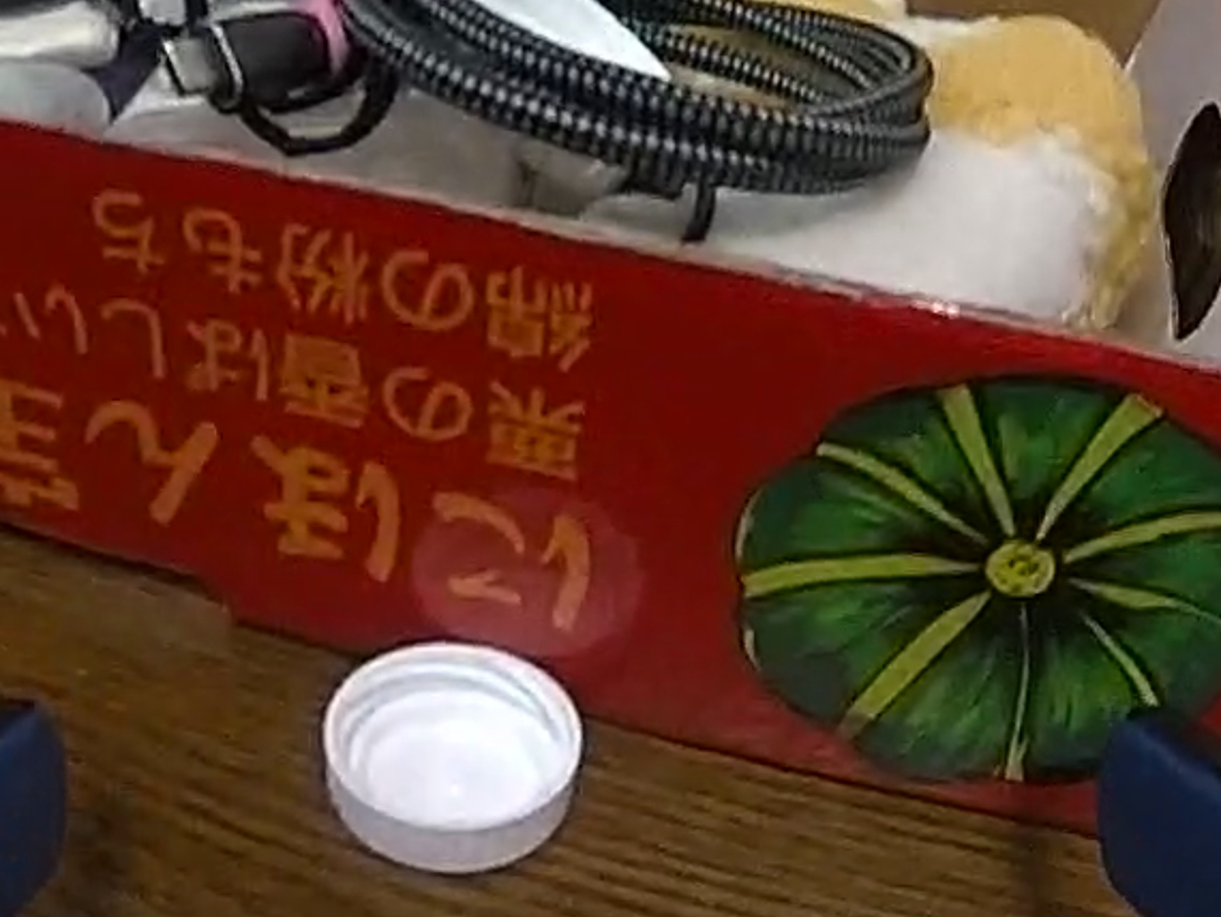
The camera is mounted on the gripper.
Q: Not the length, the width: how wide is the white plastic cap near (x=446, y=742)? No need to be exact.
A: 0.03 meters
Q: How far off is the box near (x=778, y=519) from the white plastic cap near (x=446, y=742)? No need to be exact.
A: 0.05 meters
